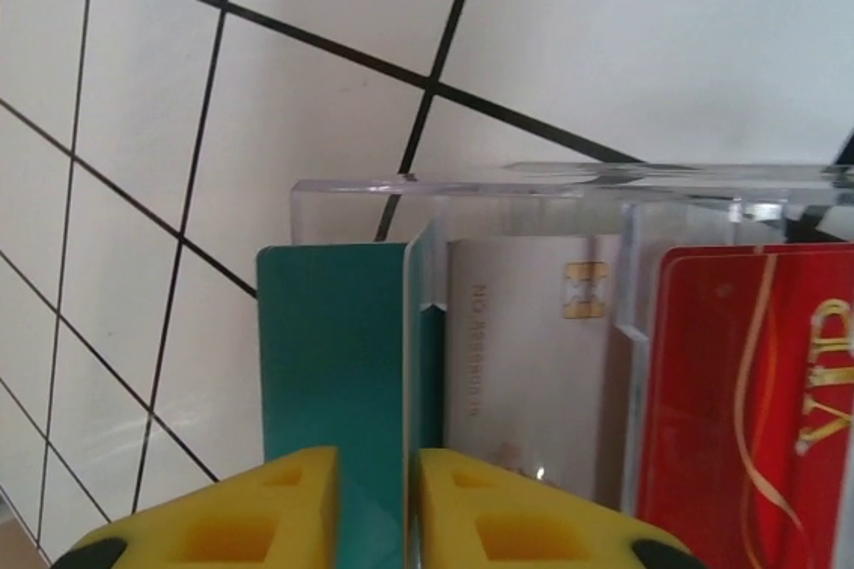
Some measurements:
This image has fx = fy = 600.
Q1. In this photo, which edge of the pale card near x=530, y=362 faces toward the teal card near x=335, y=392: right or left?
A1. left

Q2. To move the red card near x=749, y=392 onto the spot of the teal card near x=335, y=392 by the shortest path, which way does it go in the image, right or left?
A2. left

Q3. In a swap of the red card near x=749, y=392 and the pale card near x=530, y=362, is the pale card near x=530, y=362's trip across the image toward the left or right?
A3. right

